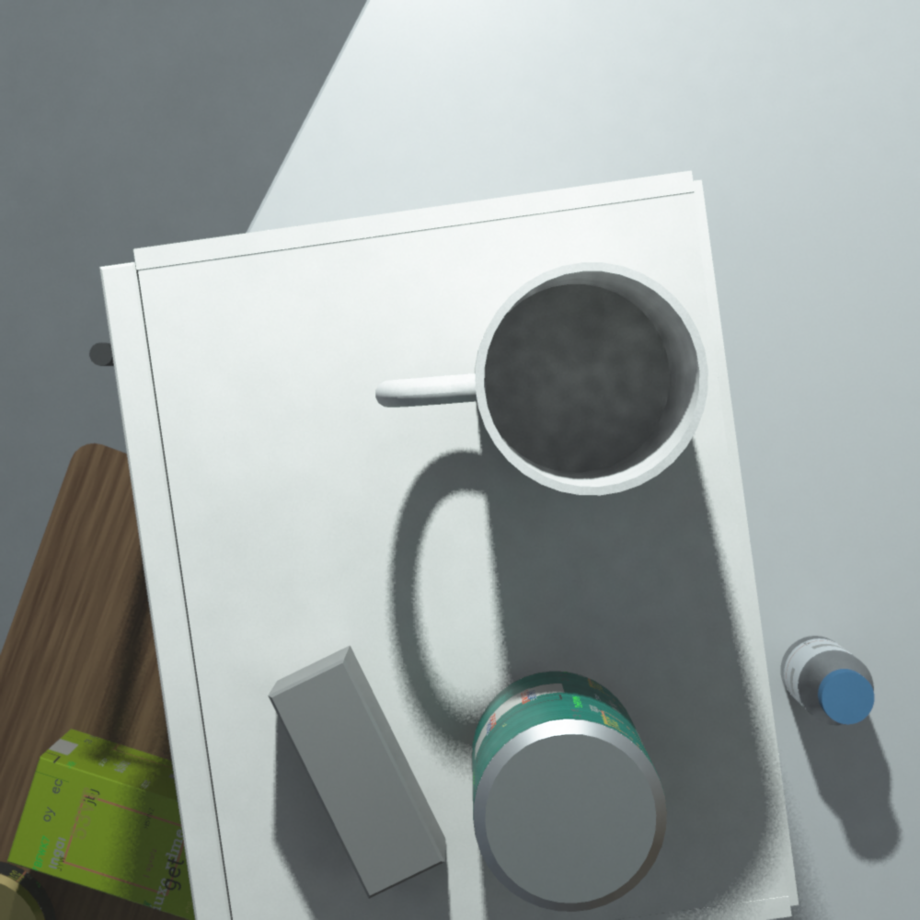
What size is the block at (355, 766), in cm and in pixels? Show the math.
Physical size ~ 9.0 cm
Opposite edges: (306, 666), (411, 877)
Size in the image = sqrt((411 - 306)**2 + (877 - 666)**2) = 236 px
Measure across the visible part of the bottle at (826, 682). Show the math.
Physical size ~ 4.2 cm
Opposite edges: (803, 706), (854, 656)
Size in the image = sqrt((854 - 803)**2 + (706 - 656)**2) = 71 px
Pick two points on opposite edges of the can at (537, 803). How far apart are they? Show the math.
Physical size ~ 6.5 cm
Opposite edges: (474, 834), (646, 751)
Size in the image = sqrt((646 - 474)**2 + (834 - 751)**2) = 191 px
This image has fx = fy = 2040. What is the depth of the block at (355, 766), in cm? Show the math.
Distance from the camera = focal length * physical size / size in the image = 2040 * 9.0 / 236 = 77.8 cm
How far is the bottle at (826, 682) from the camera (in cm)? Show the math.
Distance from the camera = focal length * physical size / size in the image = 2040 * 4.2 / 71 = 120.7 cm
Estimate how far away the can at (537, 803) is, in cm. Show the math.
Distance from the camera = focal length * physical size / size in the image = 2040 * 6.5 / 191 = 69.4 cm
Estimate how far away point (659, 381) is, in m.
0.802
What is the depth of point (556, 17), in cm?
125.5
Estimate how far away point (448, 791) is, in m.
0.813
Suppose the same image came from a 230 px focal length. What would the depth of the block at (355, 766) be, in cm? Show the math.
Distance from the camera = focal length * physical size / size in the image = 230 * 9.0 / 236 = 8.8 cm
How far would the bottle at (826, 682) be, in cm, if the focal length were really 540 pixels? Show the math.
Distance from the camera = focal length * physical size / size in the image = 540 * 4.2 / 71 = 31.9 cm
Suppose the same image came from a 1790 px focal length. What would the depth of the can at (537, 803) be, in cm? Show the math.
Distance from the camera = focal length * physical size / size in the image = 1790 * 6.5 / 191 = 60.9 cm
